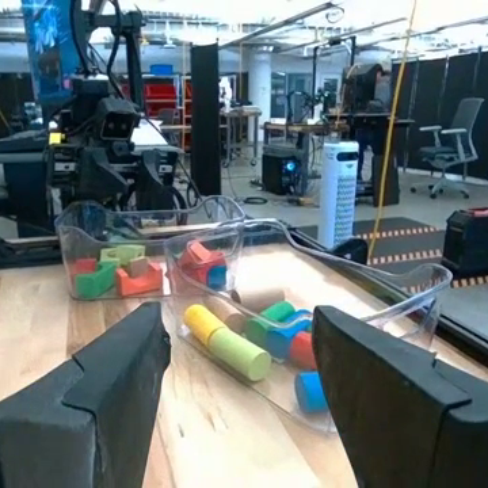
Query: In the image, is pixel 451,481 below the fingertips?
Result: Yes.
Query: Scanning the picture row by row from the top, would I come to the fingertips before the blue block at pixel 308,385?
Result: Yes.
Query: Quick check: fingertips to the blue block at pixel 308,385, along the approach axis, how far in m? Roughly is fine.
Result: 0.20 m more.
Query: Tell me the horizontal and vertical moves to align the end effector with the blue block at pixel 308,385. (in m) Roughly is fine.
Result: 0.08 m right and 0.18 m down, then it's aligned.
